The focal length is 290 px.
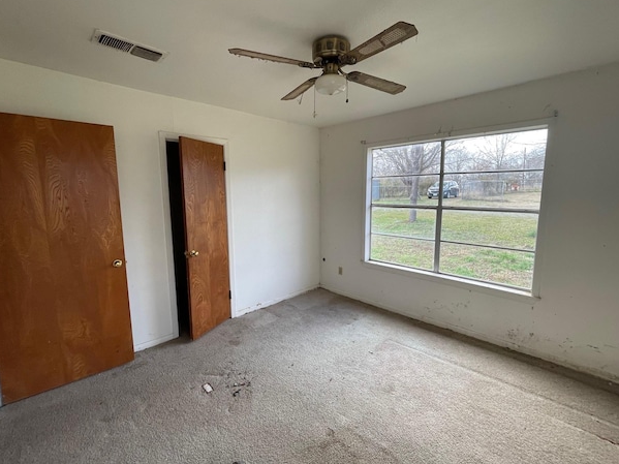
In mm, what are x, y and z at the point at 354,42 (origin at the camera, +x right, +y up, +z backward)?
(288, 1201, -1814)

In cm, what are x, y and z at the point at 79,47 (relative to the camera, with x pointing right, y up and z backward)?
(-148, 119, -183)

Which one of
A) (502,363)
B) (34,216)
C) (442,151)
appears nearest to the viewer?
(34,216)

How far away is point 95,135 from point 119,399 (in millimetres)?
2023

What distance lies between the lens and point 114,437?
69.8 inches

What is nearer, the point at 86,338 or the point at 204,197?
the point at 86,338

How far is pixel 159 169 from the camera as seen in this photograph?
9.01 ft

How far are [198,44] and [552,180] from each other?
293 centimetres

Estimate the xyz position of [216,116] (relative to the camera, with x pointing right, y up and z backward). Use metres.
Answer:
(-1.01, 1.25, -3.09)

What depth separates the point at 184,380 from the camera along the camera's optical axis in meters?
2.31

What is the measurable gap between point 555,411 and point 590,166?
1.85 metres

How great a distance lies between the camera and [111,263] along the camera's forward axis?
2.42m

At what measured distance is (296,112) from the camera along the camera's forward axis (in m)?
3.31

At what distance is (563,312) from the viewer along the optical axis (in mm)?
2446

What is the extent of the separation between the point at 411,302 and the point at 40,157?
3.70 metres

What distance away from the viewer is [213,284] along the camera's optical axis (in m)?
3.13

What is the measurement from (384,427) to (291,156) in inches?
124

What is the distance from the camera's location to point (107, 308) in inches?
95.6

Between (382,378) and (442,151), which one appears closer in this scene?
(382,378)

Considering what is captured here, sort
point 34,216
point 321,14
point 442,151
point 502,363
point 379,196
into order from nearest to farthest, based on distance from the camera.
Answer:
point 321,14 < point 34,216 < point 502,363 < point 442,151 < point 379,196

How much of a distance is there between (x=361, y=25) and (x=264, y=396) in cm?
253

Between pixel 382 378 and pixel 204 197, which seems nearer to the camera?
pixel 382 378

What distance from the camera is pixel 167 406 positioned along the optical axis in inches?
79.8
